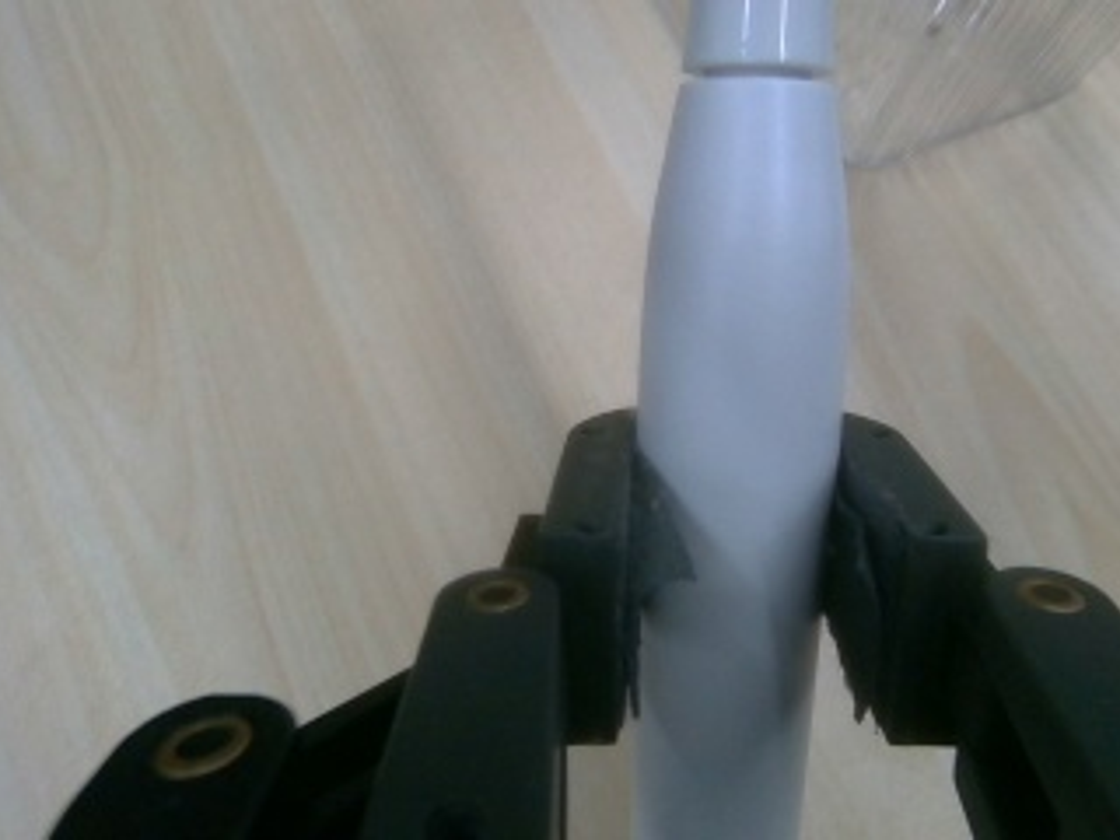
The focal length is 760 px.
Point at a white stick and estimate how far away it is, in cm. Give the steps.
Pixel: (747, 257)
Edges: (638, 414), (837, 426)
Apparent span = √((837 − 638)² + (426 − 414)²) = 199 px
Physical span ≈ 2.3 cm
Distance = focal length × physical span ÷ apparent span = 760 × 2.3 ÷ 199 = 8.8 cm
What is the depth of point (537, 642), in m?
0.064
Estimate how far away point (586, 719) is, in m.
0.075
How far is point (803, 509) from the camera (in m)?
0.088
